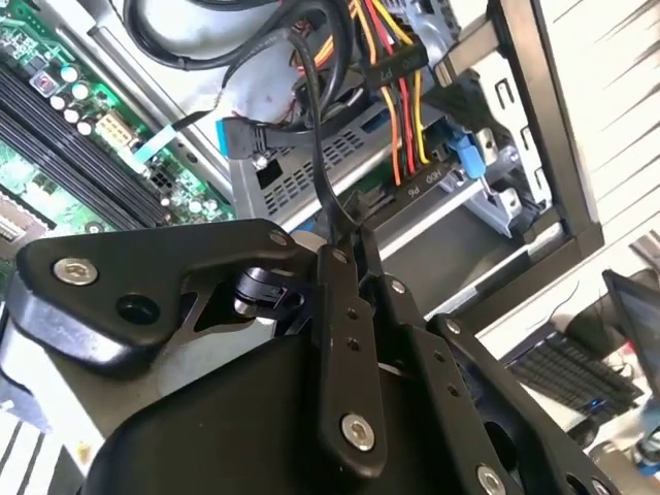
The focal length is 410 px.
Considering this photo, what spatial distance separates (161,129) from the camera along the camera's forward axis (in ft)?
0.918

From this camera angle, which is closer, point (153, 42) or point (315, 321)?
point (315, 321)

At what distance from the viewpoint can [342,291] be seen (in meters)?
0.100

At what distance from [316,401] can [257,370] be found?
14mm

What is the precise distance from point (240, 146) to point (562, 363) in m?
0.732

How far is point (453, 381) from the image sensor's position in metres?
0.084

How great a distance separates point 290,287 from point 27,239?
0.880 feet

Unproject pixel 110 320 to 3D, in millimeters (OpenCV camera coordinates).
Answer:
(-35, 12, 65)

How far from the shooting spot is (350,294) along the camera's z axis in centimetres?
10.0

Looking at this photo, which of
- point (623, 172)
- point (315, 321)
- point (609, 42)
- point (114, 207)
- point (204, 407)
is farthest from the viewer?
point (623, 172)

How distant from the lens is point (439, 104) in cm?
18.3

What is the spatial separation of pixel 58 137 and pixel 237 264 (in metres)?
0.225

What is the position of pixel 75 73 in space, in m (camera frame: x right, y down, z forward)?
(-0.149, -0.102, 0.237)

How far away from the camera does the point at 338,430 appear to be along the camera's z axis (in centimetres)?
6.1

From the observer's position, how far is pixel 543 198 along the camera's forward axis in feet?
0.607

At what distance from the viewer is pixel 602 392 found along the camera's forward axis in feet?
2.724

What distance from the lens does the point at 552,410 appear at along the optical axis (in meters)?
0.857

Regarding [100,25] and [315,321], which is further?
[100,25]

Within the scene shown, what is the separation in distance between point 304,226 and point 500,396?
0.366 ft

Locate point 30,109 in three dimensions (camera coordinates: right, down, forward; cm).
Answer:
(-17.8, -8.2, 24.0)

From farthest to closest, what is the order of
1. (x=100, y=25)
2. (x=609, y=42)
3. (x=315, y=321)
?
(x=609, y=42)
(x=100, y=25)
(x=315, y=321)

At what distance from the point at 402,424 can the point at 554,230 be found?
16.2 centimetres
